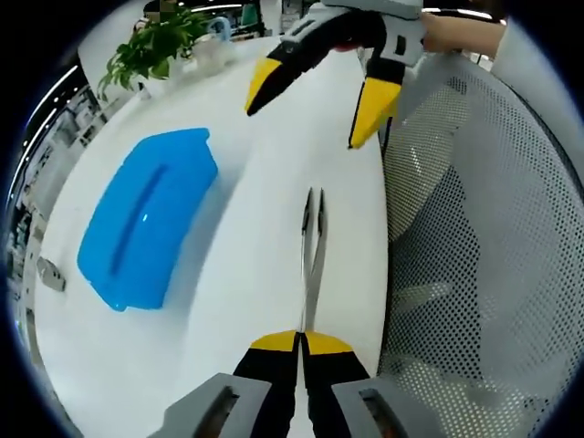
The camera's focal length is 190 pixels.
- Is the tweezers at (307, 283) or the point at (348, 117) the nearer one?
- The tweezers at (307, 283)
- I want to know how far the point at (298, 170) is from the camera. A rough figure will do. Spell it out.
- Eighteen centimetres
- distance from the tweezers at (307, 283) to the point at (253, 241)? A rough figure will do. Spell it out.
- Five centimetres
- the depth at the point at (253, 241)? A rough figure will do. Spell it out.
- Fifteen centimetres
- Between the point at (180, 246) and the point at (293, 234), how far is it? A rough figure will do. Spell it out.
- Ten centimetres
